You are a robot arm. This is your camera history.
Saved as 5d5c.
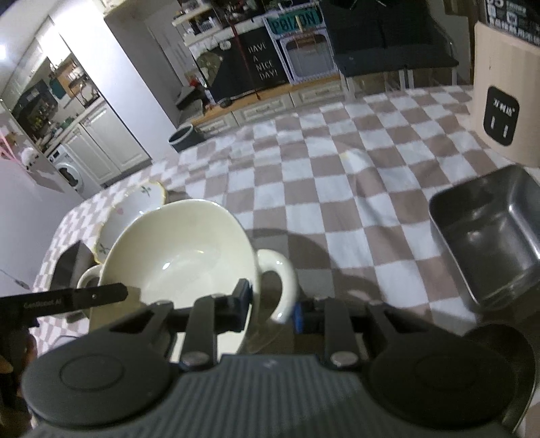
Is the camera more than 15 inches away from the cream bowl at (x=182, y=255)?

no

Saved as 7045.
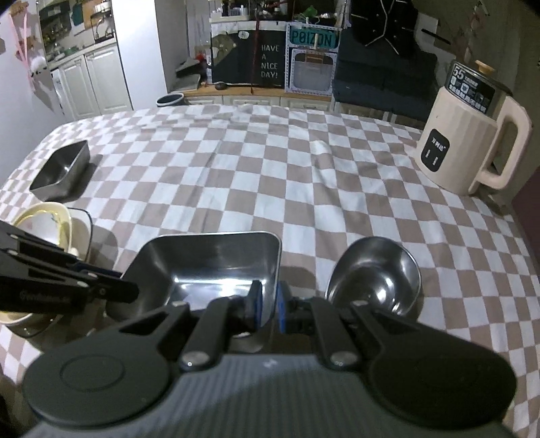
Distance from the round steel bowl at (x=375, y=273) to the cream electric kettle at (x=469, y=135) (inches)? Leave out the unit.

10.8

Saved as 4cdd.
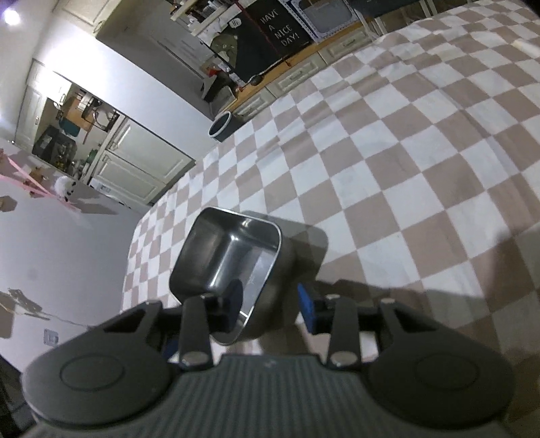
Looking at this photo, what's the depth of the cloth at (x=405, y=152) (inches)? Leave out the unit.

8.5

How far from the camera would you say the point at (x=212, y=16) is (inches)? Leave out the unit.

48.5

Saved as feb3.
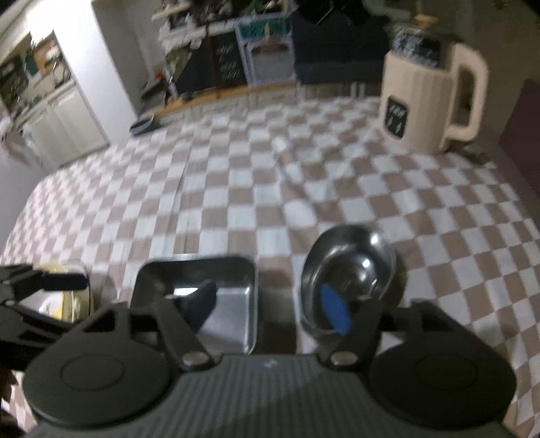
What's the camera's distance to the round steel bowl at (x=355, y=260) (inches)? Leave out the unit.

10.1

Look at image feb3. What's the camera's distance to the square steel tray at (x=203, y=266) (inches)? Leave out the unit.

10.1

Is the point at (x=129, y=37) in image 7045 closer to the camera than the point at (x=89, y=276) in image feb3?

no

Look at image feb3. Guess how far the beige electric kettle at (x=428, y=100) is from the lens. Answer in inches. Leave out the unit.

11.2

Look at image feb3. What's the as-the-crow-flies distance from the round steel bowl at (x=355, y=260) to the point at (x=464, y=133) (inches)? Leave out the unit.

11.0

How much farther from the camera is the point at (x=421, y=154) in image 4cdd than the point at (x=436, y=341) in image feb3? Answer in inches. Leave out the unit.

5.9

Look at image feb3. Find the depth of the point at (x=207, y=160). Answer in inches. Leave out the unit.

16.7

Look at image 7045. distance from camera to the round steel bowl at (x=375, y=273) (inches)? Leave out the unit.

9.6

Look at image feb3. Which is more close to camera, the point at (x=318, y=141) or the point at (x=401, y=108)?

point at (x=401, y=108)

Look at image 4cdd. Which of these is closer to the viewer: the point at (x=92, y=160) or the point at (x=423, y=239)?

point at (x=423, y=239)

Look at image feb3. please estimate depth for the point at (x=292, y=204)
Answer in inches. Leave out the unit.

13.1

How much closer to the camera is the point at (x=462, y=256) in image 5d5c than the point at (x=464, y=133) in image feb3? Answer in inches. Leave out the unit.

4.4

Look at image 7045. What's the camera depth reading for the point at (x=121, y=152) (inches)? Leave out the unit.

16.1

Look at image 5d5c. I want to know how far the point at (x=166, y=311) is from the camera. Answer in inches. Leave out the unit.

3.2

